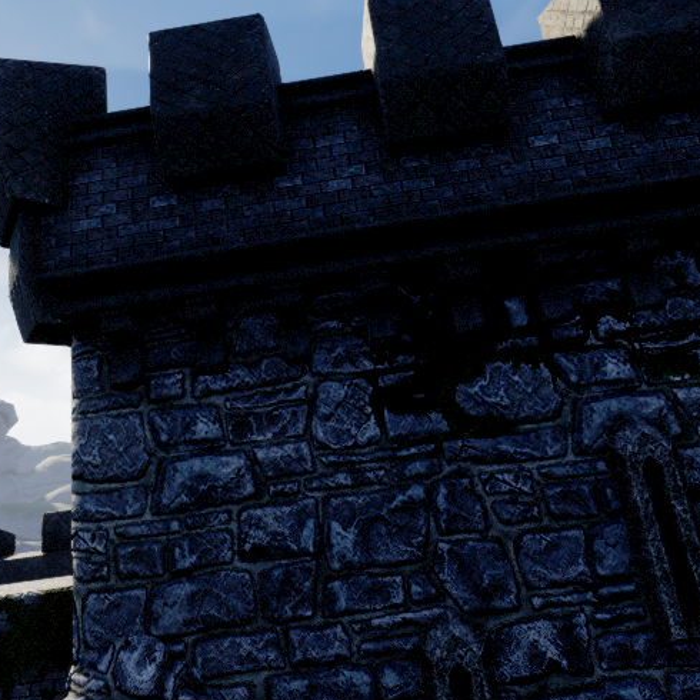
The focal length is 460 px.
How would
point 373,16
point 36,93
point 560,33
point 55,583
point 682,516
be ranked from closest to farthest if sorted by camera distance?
point 682,516
point 373,16
point 36,93
point 560,33
point 55,583

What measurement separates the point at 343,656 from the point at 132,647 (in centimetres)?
218

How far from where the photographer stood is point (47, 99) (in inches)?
217

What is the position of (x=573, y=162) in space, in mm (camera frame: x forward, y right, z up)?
(5167, 2522, 2128)

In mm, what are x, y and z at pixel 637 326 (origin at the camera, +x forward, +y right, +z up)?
(5249, 3271, 272)

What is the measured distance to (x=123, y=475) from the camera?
519 cm

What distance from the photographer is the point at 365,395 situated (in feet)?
17.2

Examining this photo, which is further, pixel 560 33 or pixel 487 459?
pixel 560 33

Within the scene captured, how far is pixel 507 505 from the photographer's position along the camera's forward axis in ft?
16.2

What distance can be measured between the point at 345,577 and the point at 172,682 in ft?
6.52

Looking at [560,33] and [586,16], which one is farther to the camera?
[560,33]

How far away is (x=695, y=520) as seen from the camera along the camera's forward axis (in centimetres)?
476

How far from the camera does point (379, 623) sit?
4.76 m

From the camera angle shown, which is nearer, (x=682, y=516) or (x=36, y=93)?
(x=682, y=516)

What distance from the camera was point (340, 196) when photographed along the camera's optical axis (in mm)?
5224

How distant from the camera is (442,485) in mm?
5004

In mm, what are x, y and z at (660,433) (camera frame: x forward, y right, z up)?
(4944, 3309, -888)

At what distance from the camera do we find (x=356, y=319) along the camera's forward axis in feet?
17.8

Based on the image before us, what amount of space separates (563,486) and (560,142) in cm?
385

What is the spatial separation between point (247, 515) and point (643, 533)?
4.12 m

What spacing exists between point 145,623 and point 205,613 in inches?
25.6

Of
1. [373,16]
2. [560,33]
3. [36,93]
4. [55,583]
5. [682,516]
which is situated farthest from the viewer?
[55,583]

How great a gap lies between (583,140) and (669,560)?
4.57 metres
